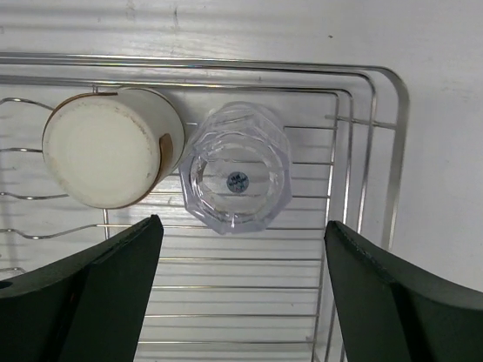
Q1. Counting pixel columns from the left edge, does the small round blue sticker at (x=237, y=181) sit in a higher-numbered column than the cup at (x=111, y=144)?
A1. yes

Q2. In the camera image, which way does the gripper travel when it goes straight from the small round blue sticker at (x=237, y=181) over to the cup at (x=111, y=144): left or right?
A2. left

